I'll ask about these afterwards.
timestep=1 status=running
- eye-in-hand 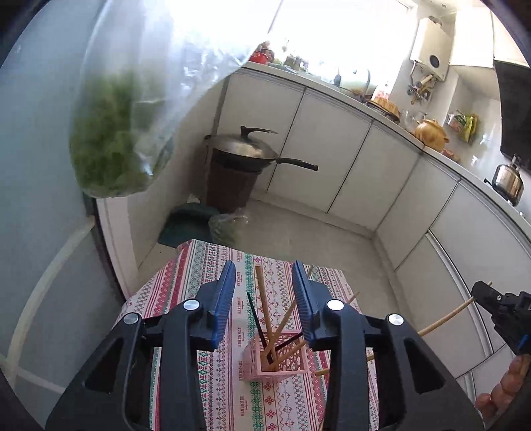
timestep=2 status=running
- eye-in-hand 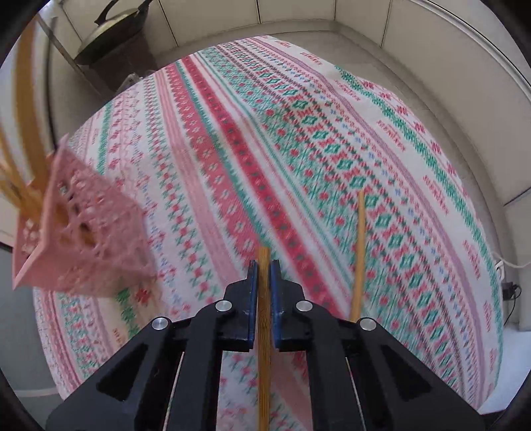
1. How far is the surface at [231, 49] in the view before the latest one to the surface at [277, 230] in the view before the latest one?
approximately 102.2 cm
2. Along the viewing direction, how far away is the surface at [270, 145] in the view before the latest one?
approximately 107.1 cm
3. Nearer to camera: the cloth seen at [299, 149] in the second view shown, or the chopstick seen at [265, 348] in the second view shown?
the chopstick
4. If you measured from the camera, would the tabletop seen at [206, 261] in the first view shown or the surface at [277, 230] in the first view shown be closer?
the tabletop seen at [206, 261] in the first view shown
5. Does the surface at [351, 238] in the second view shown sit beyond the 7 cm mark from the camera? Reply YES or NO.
YES
